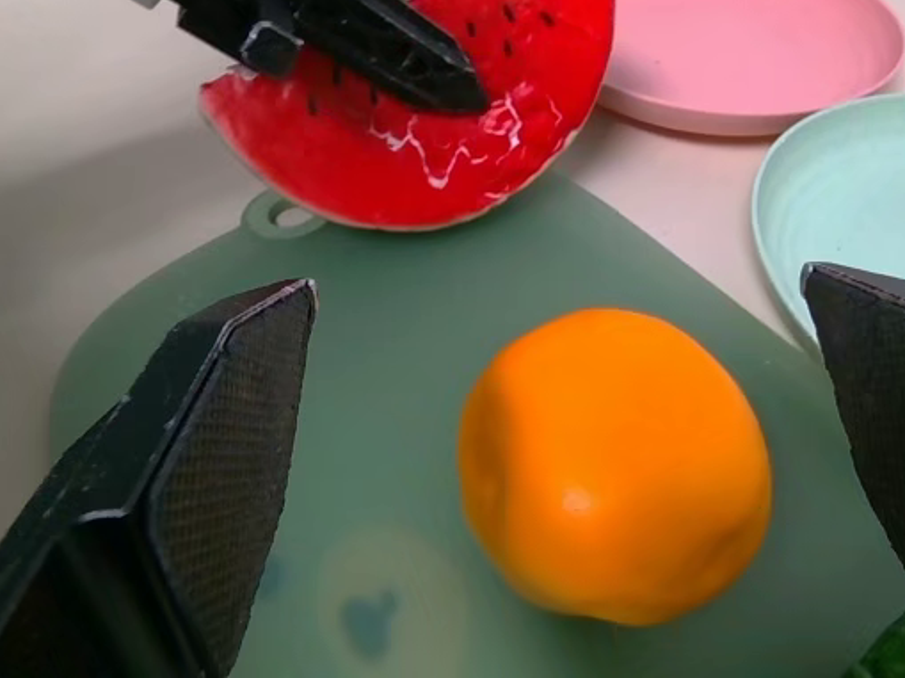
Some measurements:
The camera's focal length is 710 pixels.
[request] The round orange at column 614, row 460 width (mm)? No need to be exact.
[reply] 69 mm
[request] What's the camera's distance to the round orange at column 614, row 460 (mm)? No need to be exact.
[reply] 146 mm
